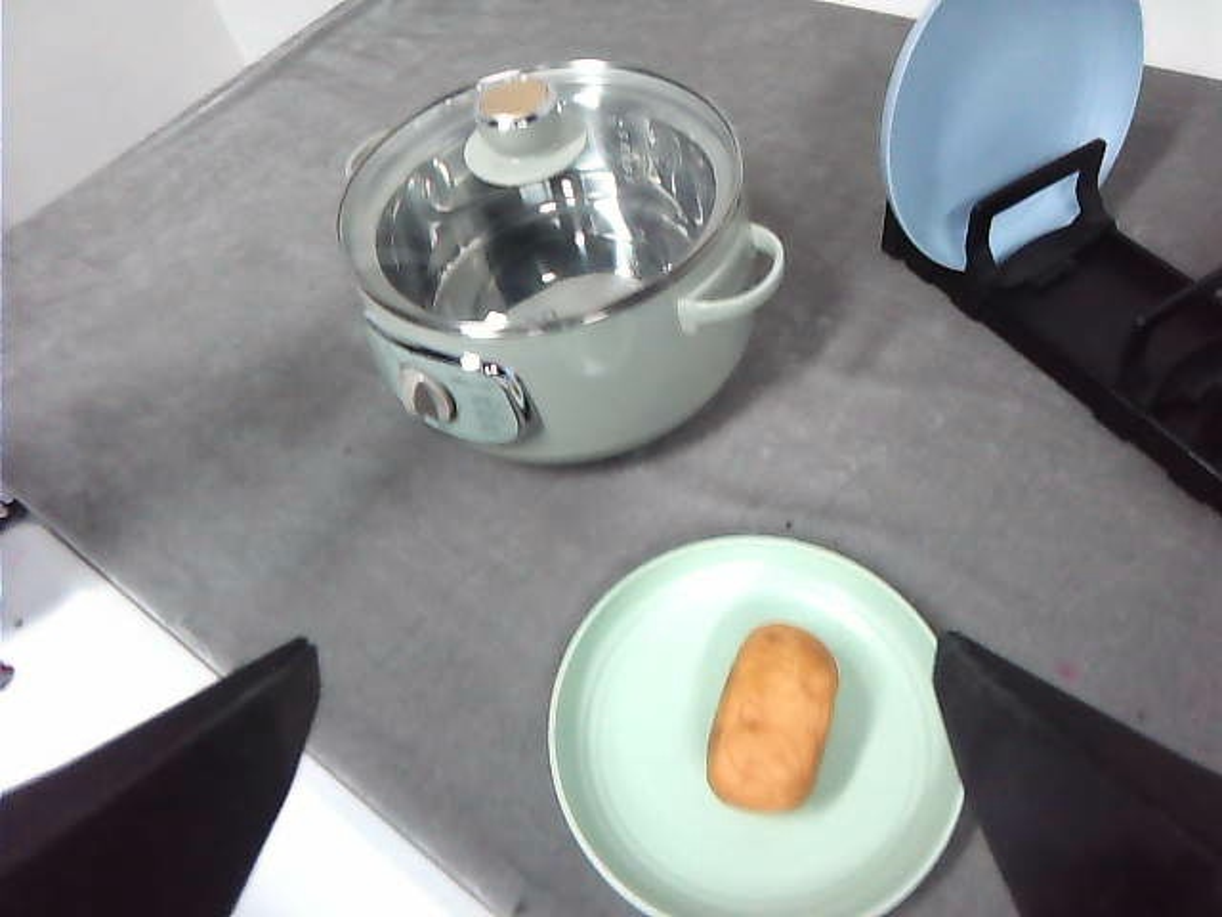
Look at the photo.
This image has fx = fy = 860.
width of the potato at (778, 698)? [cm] about 4.9cm
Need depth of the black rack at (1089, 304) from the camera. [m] about 0.560m
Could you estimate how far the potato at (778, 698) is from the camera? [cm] about 39.1cm
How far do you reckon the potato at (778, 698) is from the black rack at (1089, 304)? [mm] about 352mm
